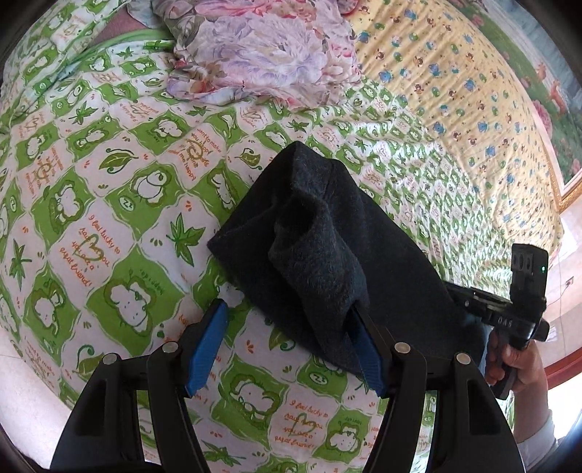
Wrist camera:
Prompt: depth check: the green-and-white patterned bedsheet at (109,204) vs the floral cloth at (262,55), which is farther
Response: floral cloth

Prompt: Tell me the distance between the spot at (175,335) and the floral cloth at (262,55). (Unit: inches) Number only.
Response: 11.5

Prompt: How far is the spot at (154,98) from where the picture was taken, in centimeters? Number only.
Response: 15.0

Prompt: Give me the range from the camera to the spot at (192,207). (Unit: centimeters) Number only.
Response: 13.0

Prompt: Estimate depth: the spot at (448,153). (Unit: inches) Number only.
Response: 17.7

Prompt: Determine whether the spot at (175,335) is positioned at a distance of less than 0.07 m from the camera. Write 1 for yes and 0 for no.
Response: 0

